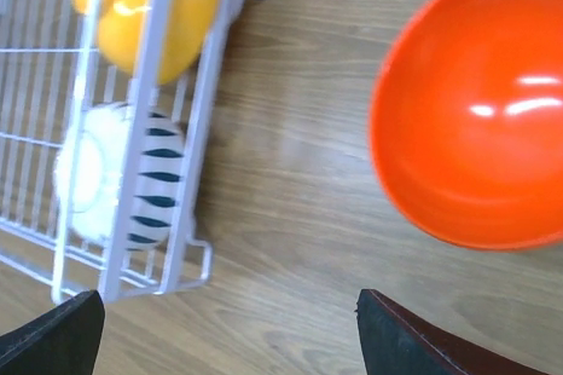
Prompt: Depth estimate for the red bowl seen at (510, 103), please. (in cm) Number only.
Response: 19.2

Prompt: Does reaching the red bowl seen at (510, 103) mean moving the hand left or right?
Response: right

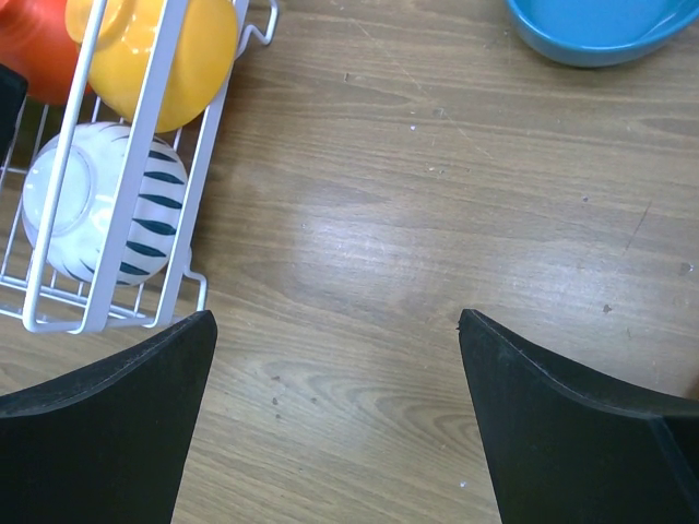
Prompt: Depth estimate for the white ribbed bowl seen at (92, 213), please. (in cm) Number only.
Response: 24.7

Prompt: Does reaching the blue bowl seen at (595, 27) mean moving the hand left or right?
Response: right

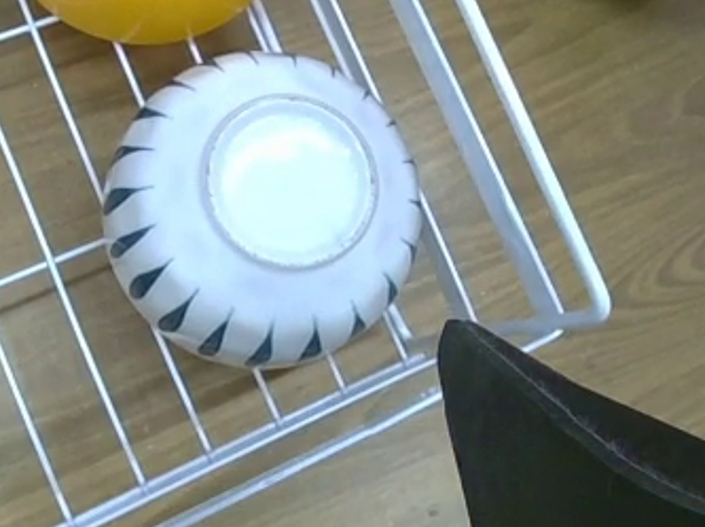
Prompt: Depth estimate for the upturned white ribbed bowl seen at (261, 208), please. (in cm) Number only.
Response: 25.1

Prompt: Does reaching the upturned white ribbed bowl seen at (261, 208) mean moving the hand left or right?
Response: right

